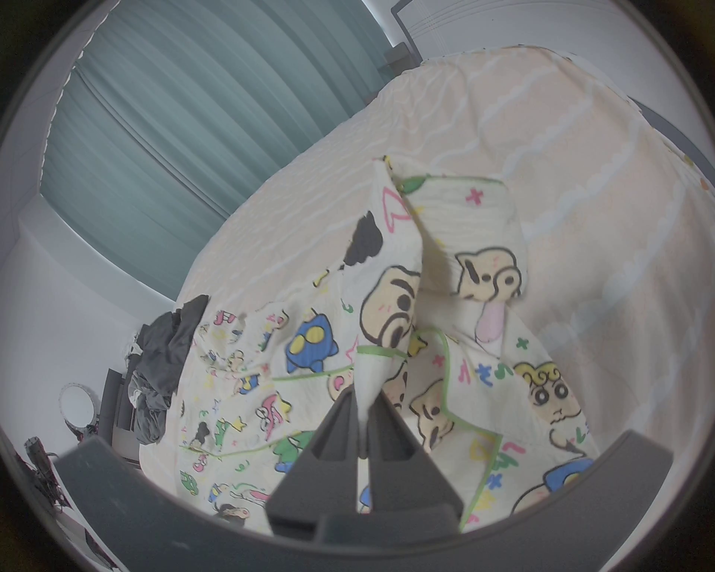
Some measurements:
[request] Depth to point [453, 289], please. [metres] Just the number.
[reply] 0.105
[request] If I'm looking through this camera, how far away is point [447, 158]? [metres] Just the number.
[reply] 0.210
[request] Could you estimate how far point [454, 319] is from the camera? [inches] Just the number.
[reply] 4.2
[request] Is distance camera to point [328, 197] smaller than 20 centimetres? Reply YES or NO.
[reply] NO
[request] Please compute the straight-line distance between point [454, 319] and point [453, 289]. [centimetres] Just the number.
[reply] 1.9
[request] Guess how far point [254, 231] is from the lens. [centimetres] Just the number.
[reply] 52.0
